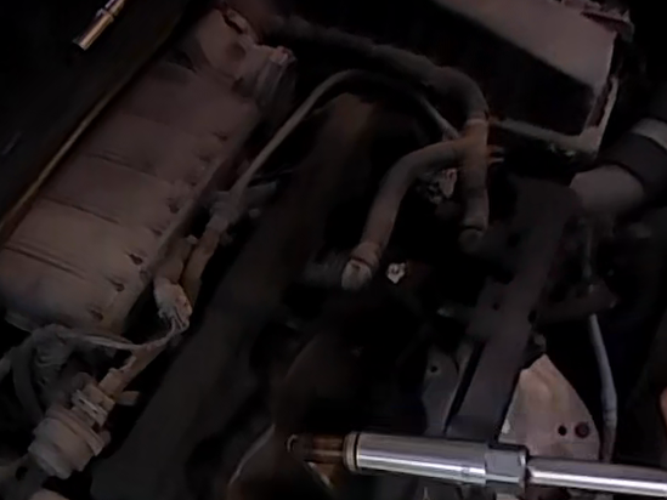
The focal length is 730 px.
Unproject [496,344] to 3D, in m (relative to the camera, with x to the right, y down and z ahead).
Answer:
(0.107, 0.065, 0.511)

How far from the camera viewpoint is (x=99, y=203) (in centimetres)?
49.5

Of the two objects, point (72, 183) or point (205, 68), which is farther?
point (205, 68)

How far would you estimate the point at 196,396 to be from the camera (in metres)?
0.448

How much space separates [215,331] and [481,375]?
17.8 cm

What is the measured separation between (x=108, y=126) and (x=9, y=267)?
139 mm

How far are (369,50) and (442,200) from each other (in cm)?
14.0

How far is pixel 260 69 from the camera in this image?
0.597 meters

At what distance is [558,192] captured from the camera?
0.621 m

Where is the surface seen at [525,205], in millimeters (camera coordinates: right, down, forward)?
(143, -32, 597)

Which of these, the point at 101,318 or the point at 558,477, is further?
the point at 101,318

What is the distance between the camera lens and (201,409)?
1.419 feet

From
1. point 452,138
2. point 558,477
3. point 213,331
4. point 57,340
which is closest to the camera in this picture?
point 558,477

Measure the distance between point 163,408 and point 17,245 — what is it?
0.487ft

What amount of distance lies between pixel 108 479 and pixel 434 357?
8.92 inches

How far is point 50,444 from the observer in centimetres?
38.9

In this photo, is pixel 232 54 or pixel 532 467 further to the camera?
pixel 232 54

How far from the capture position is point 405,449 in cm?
31.8

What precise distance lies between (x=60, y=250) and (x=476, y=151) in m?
0.300

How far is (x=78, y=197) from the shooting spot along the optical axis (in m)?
0.493

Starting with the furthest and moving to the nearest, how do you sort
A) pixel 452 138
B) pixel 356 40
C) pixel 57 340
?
1. pixel 356 40
2. pixel 452 138
3. pixel 57 340

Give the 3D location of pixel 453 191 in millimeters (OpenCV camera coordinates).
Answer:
(99, -49, 658)

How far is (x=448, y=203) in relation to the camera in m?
0.659
